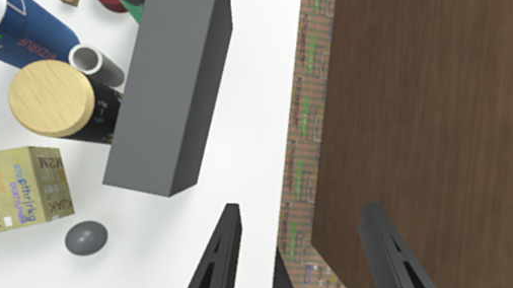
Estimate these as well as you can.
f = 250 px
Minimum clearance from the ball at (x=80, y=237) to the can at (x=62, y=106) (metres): 0.10
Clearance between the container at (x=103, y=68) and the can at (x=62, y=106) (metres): 0.01
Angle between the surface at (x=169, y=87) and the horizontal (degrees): 0
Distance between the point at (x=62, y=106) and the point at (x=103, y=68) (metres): 0.09
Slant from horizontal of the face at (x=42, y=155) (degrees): 90
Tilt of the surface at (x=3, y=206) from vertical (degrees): 90
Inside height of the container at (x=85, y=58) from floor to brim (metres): 0.05
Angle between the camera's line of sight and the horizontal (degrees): 85
